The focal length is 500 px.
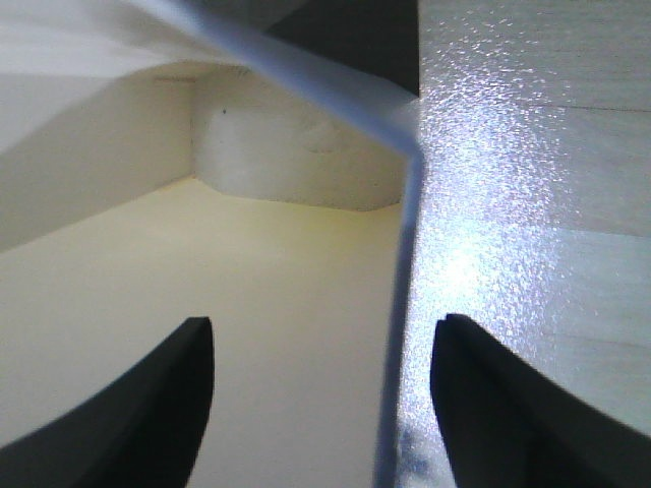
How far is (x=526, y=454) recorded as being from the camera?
0.071m

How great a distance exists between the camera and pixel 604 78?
1.717 feet

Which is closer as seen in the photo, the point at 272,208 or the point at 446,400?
the point at 446,400

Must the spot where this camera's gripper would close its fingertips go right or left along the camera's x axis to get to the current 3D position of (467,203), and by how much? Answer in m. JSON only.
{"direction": "right", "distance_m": 0.156}

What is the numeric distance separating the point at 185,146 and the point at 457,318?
1.728 feet

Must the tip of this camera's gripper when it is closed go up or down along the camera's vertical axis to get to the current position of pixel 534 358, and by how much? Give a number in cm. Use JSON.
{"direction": "down", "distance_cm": 14.3}

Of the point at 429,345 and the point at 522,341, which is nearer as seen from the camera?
the point at 522,341

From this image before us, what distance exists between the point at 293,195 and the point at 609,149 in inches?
13.51

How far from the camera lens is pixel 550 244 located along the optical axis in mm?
557

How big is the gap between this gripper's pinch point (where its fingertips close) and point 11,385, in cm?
19.7

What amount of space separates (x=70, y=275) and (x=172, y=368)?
0.989ft

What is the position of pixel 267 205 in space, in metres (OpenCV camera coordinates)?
(-0.068, -0.025, 0.577)

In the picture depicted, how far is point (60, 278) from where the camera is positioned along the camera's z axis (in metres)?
0.345

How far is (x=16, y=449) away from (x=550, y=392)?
0.078m

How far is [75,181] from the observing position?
0.396 m

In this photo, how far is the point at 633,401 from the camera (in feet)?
2.412

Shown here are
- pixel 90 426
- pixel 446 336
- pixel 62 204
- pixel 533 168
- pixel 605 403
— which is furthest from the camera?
pixel 605 403

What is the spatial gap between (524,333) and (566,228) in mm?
133

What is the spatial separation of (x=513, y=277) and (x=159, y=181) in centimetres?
39.9

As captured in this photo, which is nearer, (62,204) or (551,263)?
(62,204)

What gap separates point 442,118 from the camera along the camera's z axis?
0.560 meters

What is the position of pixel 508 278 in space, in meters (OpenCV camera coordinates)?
(0.204, 0.057, 0.568)

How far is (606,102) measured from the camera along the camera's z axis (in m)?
0.524

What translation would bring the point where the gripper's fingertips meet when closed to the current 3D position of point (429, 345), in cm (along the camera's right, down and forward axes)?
(17.5, 16.9, 73.4)

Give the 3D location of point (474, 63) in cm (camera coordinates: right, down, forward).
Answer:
(15.7, -17.5, 53.9)

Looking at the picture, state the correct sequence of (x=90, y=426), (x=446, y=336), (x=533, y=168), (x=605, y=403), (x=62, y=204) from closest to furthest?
1. (x=90, y=426)
2. (x=446, y=336)
3. (x=62, y=204)
4. (x=533, y=168)
5. (x=605, y=403)

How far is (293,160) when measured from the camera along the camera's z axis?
1.896 ft
